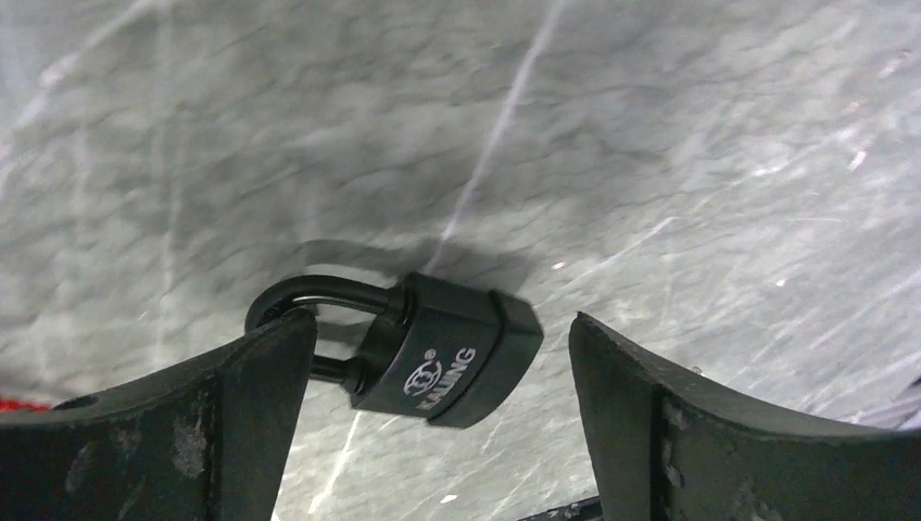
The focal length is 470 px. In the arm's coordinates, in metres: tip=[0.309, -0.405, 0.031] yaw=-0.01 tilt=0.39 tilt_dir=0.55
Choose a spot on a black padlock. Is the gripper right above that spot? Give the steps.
Black padlock: at (439, 364)
Spot straight below the gripper: (440, 318)
Gap right in the image ≈ -0.004 m
Gap up in the image ≈ -0.010 m
Image right, in the arm's axes = (cos(yaw), sin(yaw)) = (cos(-0.01), sin(-0.01)) = (1.000, -0.010)
Image up, in the arm's axes = (-sin(yaw), cos(yaw)) = (0.010, 1.000)
Move = gap right * image right + gap up * image up = -0.004 * (1.000, -0.010) + (-0.010) * (0.010, 1.000) = (-0.004, -0.010) m
New position = tip + move = (0.309, -0.405) + (-0.004, -0.010) = (0.305, -0.415) m
Distance to move = sqrt((-0.004)^2 + (-0.010)^2) = 0.011 m
Lined up (within 0.02 m)? 0.011 < 0.02, so yes
